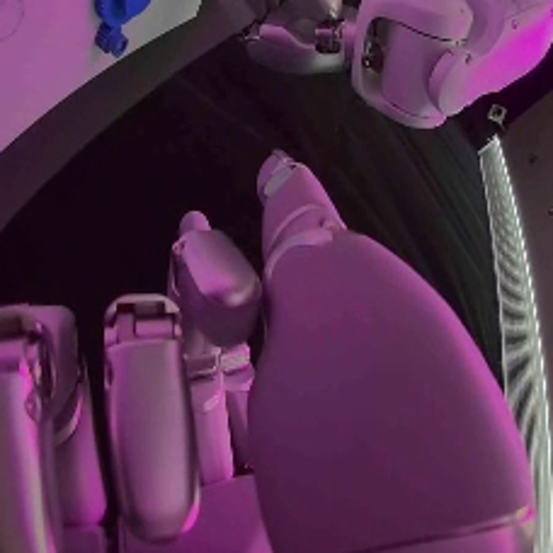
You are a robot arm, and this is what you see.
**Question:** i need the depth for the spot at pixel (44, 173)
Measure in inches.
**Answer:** roughly 10.9 in

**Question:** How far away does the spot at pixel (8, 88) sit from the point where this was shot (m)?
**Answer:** roughly 0.155 m

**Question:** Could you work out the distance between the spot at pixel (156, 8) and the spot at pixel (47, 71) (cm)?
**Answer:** roughly 12.9 cm

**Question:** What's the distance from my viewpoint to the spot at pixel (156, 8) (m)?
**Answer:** roughly 0.262 m

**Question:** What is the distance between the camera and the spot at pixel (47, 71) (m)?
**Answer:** roughly 0.182 m

